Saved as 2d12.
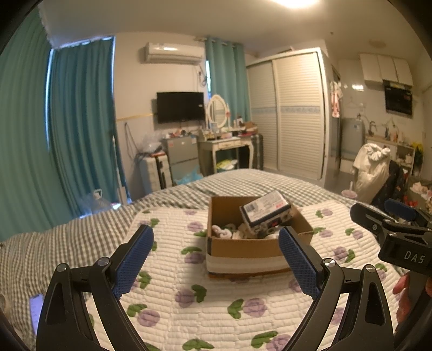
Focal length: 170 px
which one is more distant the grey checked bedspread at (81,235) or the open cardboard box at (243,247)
the grey checked bedspread
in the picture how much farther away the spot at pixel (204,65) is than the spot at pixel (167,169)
0.34 m
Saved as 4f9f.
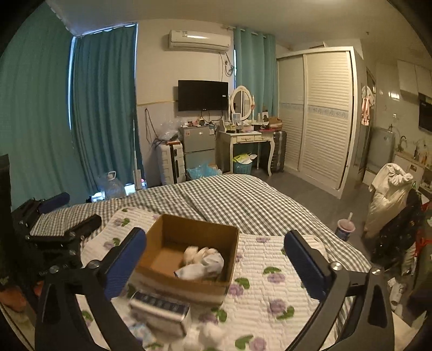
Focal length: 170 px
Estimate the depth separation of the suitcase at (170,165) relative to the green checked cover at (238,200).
1.22 m
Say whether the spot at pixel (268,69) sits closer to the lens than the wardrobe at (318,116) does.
no
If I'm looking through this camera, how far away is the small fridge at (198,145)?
2.01 m
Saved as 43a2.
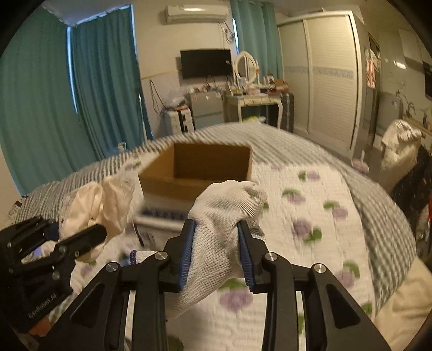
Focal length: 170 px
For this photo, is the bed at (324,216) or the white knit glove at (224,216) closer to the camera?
the white knit glove
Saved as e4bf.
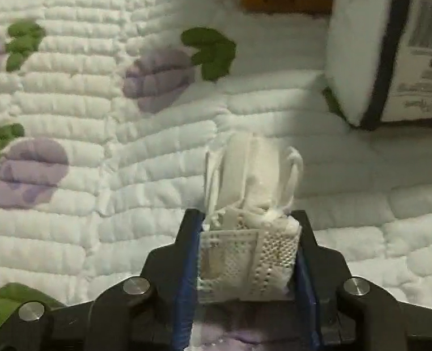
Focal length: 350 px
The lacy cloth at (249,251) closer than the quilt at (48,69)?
yes
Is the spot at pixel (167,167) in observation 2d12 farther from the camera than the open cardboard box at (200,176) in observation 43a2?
yes
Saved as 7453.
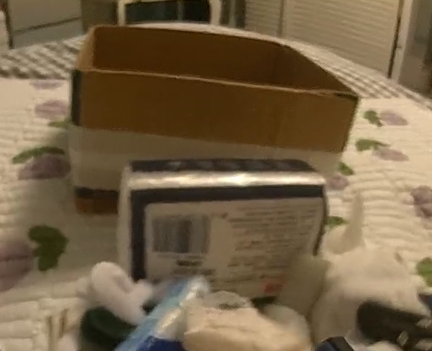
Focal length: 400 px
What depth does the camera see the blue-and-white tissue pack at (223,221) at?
0.21 m
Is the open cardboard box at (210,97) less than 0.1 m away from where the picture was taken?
no
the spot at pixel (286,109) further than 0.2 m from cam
yes
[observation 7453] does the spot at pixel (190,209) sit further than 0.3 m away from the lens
no
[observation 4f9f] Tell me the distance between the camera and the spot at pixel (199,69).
1.96 m
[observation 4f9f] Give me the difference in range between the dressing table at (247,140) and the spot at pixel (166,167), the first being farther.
0.30 m
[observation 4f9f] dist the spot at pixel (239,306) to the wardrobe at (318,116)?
2.44 m
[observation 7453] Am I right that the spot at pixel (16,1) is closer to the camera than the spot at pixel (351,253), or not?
no
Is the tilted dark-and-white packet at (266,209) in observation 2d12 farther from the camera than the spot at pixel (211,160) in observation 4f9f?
no
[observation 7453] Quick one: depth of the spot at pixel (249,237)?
0.22 m
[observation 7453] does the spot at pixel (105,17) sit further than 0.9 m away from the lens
yes
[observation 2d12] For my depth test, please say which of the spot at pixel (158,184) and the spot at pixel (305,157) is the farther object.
the spot at pixel (305,157)
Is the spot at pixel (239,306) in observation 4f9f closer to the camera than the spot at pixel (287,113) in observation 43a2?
yes
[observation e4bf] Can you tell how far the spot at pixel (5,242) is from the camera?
0.14 m
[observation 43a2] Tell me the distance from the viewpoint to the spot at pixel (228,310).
0.19 m
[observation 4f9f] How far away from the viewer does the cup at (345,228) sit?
0.54 m
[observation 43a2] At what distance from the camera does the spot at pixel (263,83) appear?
2.20 m
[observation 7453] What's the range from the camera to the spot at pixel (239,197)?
0.21 m
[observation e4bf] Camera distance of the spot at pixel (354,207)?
0.14 m
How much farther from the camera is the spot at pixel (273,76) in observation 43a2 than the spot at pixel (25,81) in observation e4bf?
2.05 m
